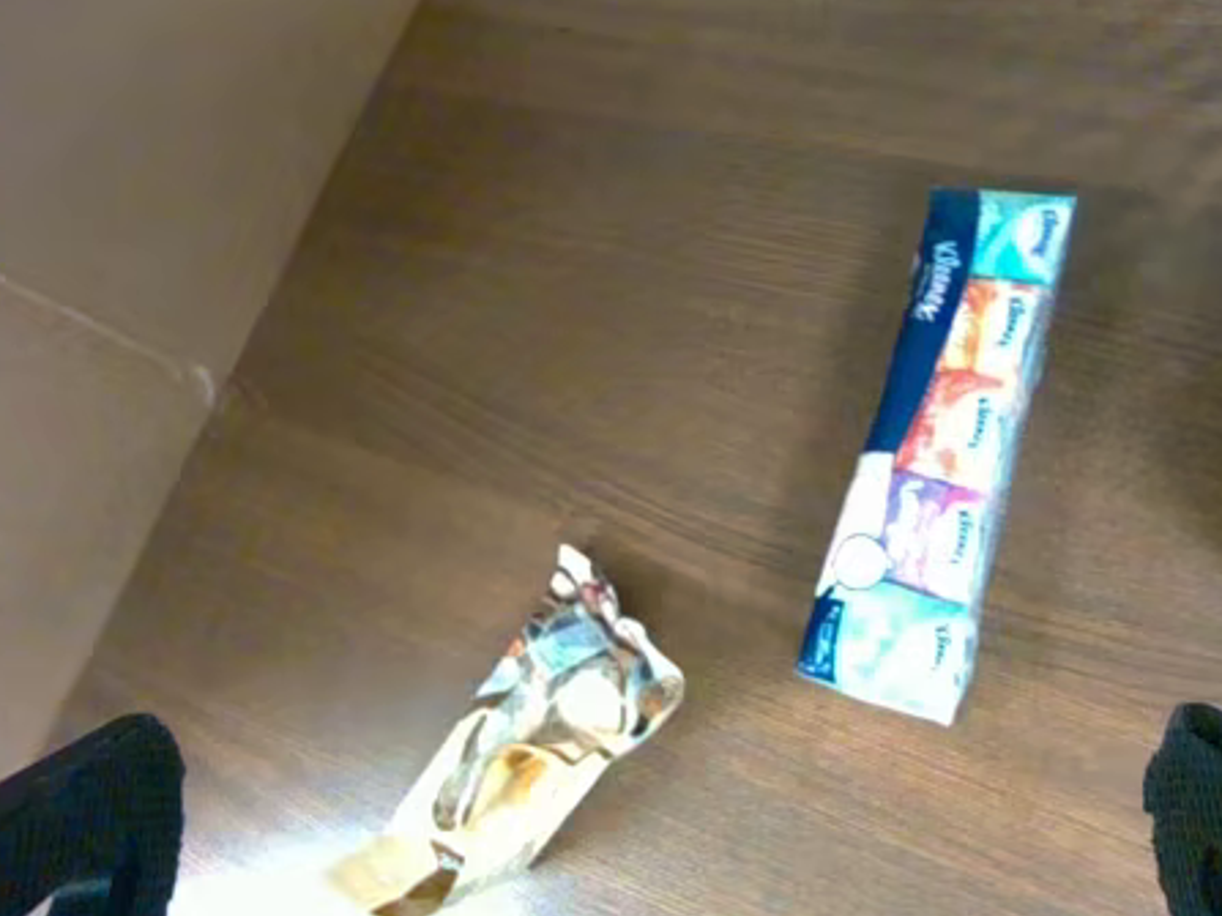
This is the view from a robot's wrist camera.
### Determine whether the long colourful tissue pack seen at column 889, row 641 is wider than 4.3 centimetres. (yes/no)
yes

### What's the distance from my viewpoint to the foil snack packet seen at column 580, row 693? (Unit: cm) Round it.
45 centimetres

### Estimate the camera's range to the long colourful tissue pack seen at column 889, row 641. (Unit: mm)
403 millimetres

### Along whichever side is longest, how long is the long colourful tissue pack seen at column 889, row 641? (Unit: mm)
266 millimetres

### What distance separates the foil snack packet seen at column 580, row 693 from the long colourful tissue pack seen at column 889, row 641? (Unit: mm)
157 millimetres

